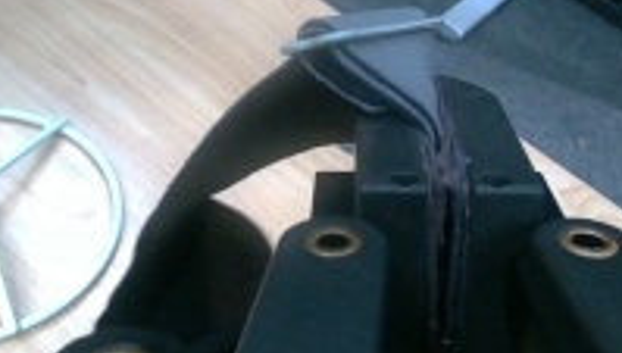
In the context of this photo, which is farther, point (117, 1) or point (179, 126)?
point (117, 1)

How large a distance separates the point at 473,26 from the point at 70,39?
1249 mm

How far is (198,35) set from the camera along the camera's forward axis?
18.29 inches

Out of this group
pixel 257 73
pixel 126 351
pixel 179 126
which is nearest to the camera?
pixel 126 351

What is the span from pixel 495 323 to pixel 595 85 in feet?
5.257

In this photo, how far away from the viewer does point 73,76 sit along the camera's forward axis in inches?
16.48

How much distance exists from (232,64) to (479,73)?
1.099 metres

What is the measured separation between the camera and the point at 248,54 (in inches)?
18.33

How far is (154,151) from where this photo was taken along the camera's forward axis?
1.315 ft

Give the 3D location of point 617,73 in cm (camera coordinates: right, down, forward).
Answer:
(73.9, -24.8, 158.1)

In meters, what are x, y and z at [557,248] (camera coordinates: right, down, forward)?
(0.026, 0.007, 0.071)

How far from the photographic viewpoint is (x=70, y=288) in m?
0.343

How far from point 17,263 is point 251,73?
0.188 m

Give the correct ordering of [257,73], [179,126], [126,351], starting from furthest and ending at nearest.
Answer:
[257,73] > [179,126] > [126,351]

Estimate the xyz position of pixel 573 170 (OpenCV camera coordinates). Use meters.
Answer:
(0.532, -0.013, 1.352)

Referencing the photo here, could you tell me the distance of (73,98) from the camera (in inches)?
16.07

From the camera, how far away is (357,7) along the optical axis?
1491 mm

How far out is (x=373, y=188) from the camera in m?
0.080

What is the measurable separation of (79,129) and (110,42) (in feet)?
0.246

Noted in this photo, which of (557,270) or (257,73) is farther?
(257,73)

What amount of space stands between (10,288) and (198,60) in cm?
18.5

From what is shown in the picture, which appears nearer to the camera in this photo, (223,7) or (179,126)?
(179,126)

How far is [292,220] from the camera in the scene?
0.394 metres
